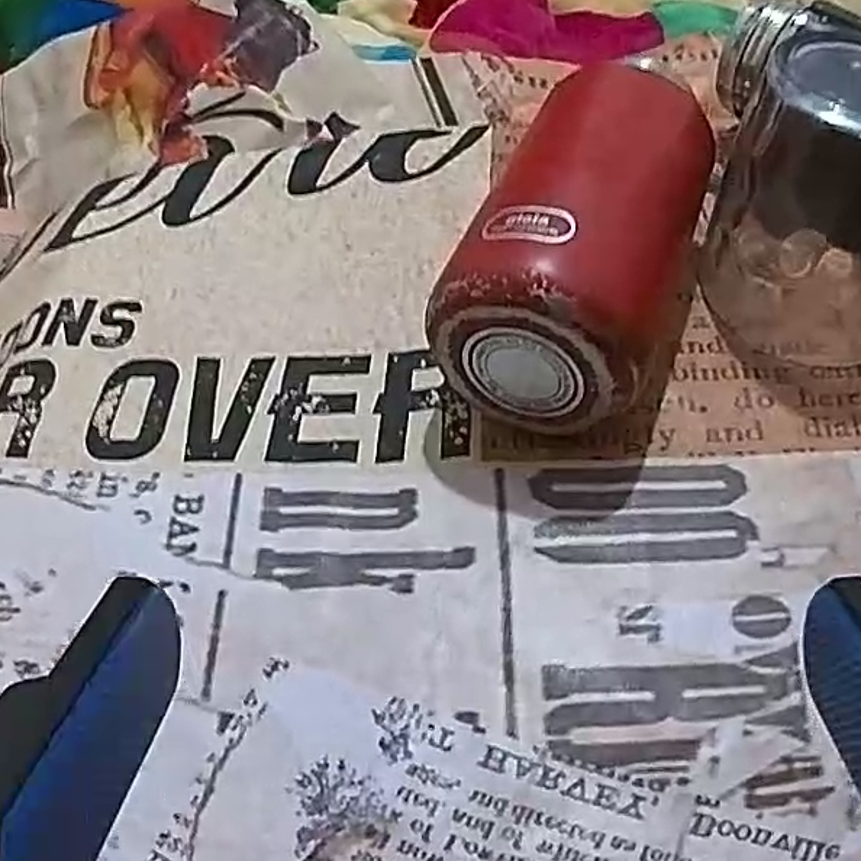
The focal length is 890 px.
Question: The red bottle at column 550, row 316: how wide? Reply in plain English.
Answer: Just about 0.055 m.

